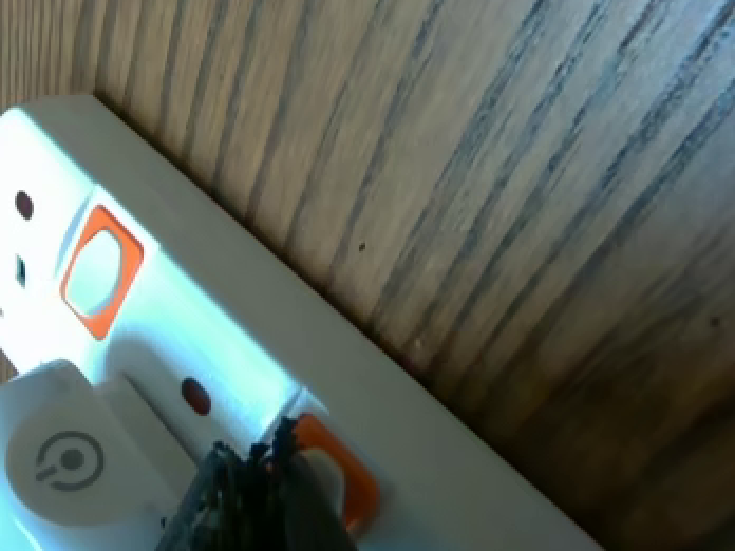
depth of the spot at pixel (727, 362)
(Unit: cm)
8.2 cm
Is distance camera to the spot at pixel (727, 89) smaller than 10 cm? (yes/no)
yes
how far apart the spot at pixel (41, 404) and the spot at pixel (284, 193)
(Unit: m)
0.051 m
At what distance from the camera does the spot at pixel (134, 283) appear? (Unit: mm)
115 mm
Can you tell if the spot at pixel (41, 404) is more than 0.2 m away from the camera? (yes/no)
no
